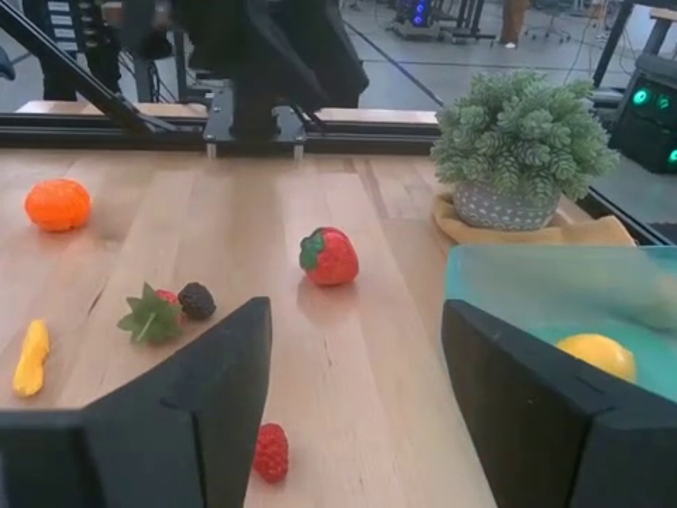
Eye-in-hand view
Please tell me the depth of the spot at <40, 154> as seen from the camera. Use a full sentence.
The depth of the spot at <40, 154> is 518 millimeters.
Which of the spot at <205, 431> or the spot at <174, 240> is the shorter distance from the camera? Use a full sentence.
In the comparison between the spot at <205, 431> and the spot at <174, 240>, the closer to the camera is the spot at <205, 431>.
What depth would a depth sensor at the camera report for the spot at <277, 192>? Use a full sentence.
From where the picture was taken, the spot at <277, 192> is about 494 millimeters away.
Give me the difference in range between the spot at <233, 168> and the spot at <464, 345>, the first being farther. Use a full sentence.
The spot at <233, 168> sits deeper in the scene than the spot at <464, 345>, by 441 millimeters.
Could you check if the spot at <65, 392> is closer to the camera than 200 millimeters?
no
